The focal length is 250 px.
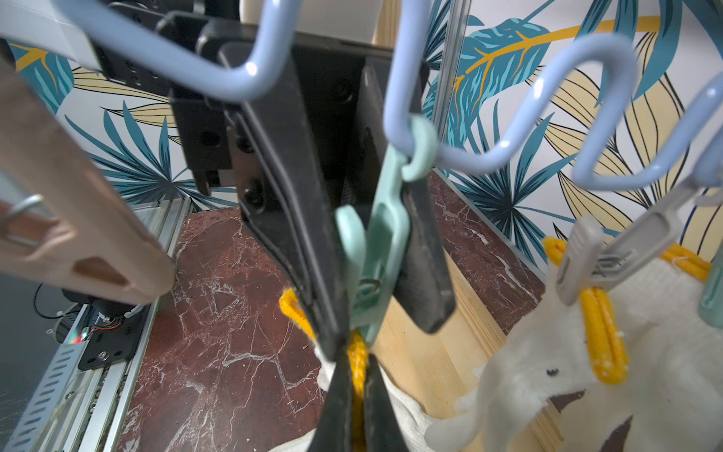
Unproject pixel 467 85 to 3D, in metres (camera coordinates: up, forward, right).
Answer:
(0.323, 0.643, 0.284)

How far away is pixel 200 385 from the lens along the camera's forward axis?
0.372 metres

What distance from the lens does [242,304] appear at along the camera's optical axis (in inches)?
18.34

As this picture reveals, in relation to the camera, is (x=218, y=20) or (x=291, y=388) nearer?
(x=218, y=20)

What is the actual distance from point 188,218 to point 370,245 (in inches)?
27.69

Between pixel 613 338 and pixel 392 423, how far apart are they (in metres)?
0.102

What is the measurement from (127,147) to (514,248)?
2.993ft

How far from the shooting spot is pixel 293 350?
0.406 meters

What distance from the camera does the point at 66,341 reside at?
41.8cm

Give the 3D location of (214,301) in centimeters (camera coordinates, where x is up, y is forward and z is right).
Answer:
(-13.6, 47.1, -26.2)

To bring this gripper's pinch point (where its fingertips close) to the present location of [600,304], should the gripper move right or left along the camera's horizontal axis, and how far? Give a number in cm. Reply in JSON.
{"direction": "right", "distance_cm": 10.7}

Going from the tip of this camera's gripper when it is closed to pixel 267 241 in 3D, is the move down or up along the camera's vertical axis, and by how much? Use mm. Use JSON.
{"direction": "up", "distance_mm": 44}

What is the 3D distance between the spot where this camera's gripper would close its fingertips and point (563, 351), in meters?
0.100

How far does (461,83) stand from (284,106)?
0.735 meters

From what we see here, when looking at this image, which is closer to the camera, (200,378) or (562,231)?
(200,378)

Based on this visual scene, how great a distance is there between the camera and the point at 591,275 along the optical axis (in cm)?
11.2

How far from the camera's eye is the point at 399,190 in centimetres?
6.4

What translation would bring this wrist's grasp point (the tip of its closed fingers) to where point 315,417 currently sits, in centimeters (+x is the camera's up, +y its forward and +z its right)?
(-19.4, 24.7, -5.4)

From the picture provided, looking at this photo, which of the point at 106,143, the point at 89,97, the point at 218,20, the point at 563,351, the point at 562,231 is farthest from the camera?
the point at 106,143

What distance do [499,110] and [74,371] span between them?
0.886 metres

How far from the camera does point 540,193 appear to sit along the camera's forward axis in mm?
507

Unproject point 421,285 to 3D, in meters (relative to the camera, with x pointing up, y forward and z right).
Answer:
(-0.015, 0.063, 0.017)

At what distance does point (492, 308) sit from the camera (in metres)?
0.454

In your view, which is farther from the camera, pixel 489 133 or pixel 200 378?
pixel 489 133

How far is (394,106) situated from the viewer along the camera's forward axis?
5.1cm

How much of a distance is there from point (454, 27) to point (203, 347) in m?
0.820

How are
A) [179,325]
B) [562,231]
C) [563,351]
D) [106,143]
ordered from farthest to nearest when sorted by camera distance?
[106,143] → [562,231] → [179,325] → [563,351]
